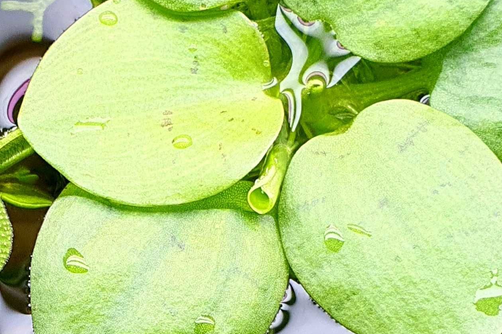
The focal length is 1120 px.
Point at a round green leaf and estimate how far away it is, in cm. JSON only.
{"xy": [153, 103], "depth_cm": 7.9}
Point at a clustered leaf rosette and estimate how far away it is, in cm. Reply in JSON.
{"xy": [355, 175], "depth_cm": 7.9}
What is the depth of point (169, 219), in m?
0.082
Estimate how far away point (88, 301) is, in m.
0.080
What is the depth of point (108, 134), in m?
0.079
